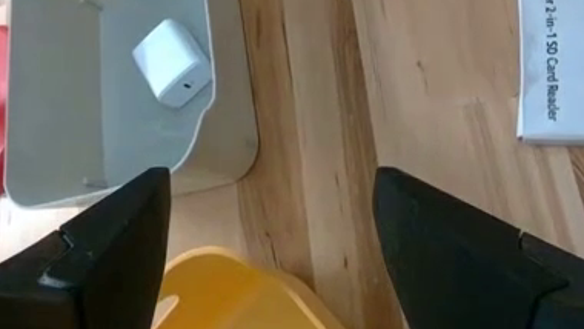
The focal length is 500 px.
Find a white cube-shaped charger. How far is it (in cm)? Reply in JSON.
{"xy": [169, 59], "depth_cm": 32.7}
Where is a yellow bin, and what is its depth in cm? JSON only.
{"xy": [249, 326], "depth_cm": 28.2}
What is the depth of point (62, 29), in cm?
36.9
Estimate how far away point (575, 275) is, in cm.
6.1
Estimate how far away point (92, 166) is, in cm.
35.7
